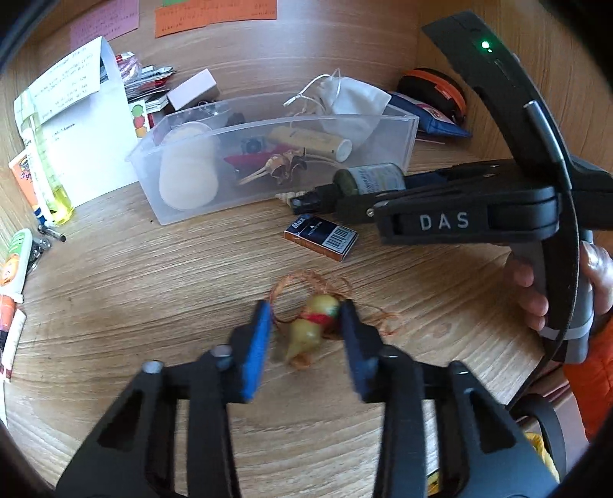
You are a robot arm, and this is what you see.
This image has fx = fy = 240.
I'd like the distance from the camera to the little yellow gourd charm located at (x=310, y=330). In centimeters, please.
10.6 centimeters or so.
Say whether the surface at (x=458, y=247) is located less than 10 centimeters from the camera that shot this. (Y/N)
N.
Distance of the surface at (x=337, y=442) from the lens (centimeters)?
I'd say 8.0 centimeters.
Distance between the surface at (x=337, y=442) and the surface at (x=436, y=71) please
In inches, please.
I'd say 21.1 inches.
